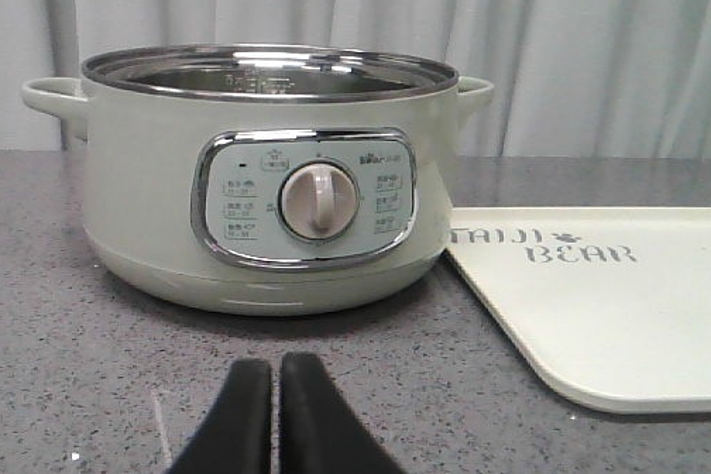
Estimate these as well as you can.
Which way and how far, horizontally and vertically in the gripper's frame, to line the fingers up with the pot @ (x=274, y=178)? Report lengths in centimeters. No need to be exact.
right 1 / down 3
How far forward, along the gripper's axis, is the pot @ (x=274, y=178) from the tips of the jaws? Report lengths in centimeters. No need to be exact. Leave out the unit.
23
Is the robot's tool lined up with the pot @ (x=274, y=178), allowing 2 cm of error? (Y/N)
N.
